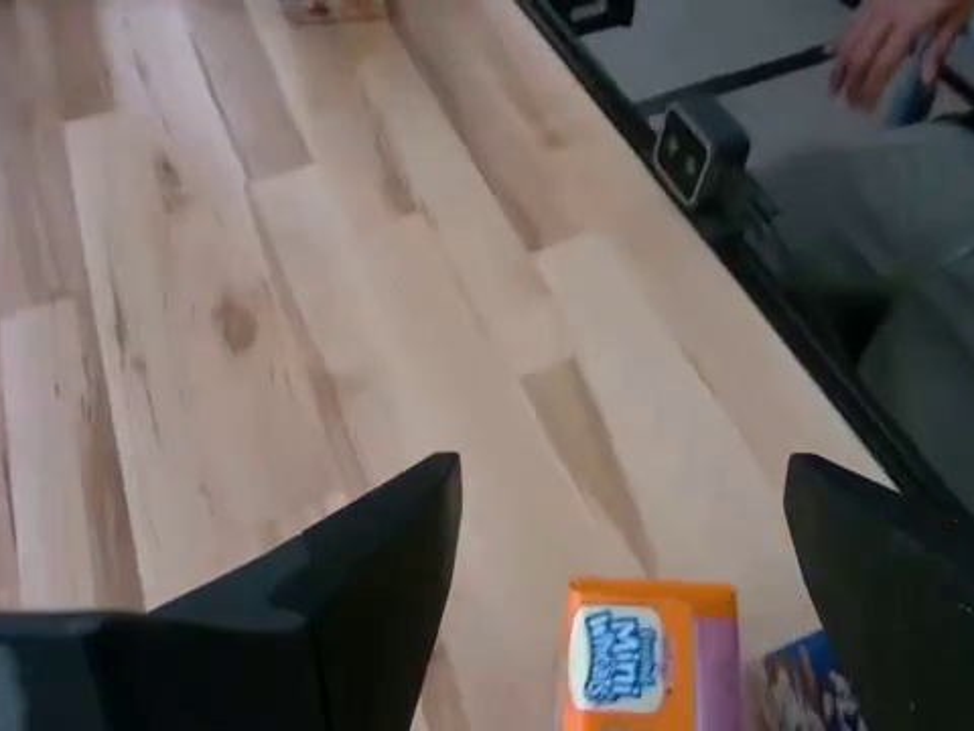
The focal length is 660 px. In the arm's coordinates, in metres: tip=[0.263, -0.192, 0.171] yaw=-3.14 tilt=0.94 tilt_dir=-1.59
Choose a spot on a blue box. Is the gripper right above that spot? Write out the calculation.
Blue box: pixel (812, 687)
Where the gripper would land: (609, 588)
Offset right in the image ~ 0.067 m
Offset up in the image ~ -0.013 m
Image right, in the arm's axes = (cos(yaw), sin(yaw)) = (cos(-3.14), sin(-3.14)) = (-1.000, -0.002)
Image up, in the arm's axes = (-sin(yaw), cos(yaw)) = (0.002, -1.000)
Move = offset right * image right + offset up * image up = 0.067 * (-1.000, -0.002) + (-0.013) * (0.002, -1.000) = (-0.067, 0.013) m
Target = tip + move = (0.263, -0.192) + (-0.067, 0.013) = (0.196, -0.179) m
Distance to move = sqrt((-0.067)**2 + 0.013**2) = 0.068 m
Lined up (within 0.02 m)? 0.068 >= 0.02, so no
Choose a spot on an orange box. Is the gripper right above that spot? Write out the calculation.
Orange box: pixel (654, 654)
Where the gripper would land: (609, 588)
Offset right in the image ~ 0.009 m
Offset up in the image ~ -0.016 m
Image right, in the arm's axes = (cos(yaw), sin(yaw)) = (cos(-3.14), sin(-3.14)) = (-1.000, -0.002)
Image up, in the arm's axes = (-sin(yaw), cos(yaw)) = (0.002, -1.000)
Move = offset right * image right + offset up * image up = 0.009 * (-1.000, -0.002) + (-0.016) * (0.002, -1.000) = (-0.009, 0.016) m
Target = tip + move = (0.263, -0.192) + (-0.009, 0.016) = (0.254, -0.176) m
Distance to move = sqrt((-0.009)**2 + 0.016**2) = 0.018 m
Lined up (within 0.02 m)? 0.018 < 0.02, so yes
